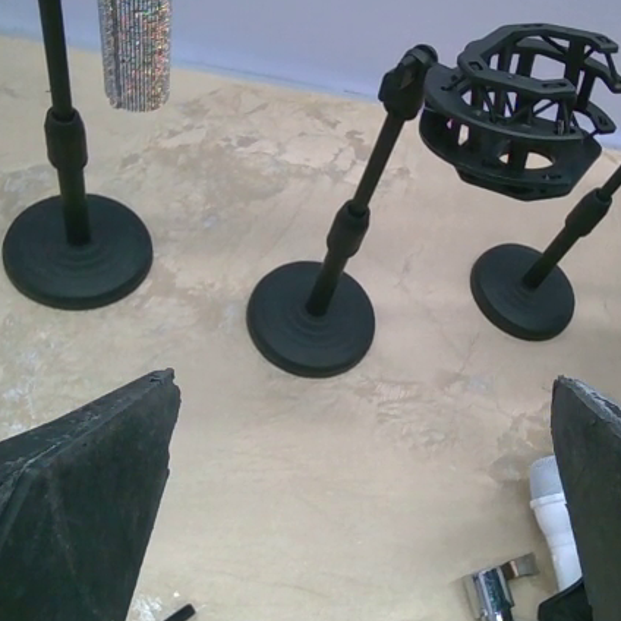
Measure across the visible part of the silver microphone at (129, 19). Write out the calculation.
Physical size ≈ 3.7 cm
Edges: (100, 19), (170, 19)
Apparent size = 170 − 100 = 70 px
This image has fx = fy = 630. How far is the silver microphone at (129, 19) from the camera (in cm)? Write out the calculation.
Depth = focal length × physical size / apparent size = 630 × 3.7 / 70 = 33.3 cm
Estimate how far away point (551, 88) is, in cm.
27.4
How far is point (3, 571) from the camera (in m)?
0.081
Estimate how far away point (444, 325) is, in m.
0.587
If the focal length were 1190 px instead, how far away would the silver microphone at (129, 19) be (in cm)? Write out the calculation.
Depth = focal length × physical size / apparent size = 1190 × 3.7 / 70 = 62.9 cm
